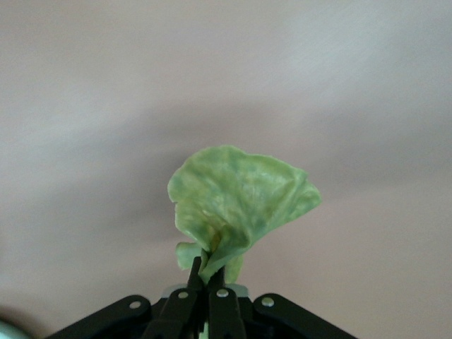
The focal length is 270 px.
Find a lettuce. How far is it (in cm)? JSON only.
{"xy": [233, 195], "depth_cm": 14.8}
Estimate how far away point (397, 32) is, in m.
0.23
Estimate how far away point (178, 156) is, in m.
0.28
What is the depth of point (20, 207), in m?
0.31
